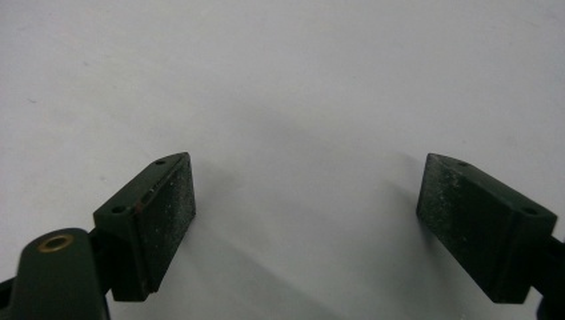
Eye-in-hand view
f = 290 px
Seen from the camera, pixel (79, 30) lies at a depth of 14.4 centimeters.
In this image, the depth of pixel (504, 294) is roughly 6.4 centimeters.
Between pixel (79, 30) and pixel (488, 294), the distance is 19.4 centimeters.
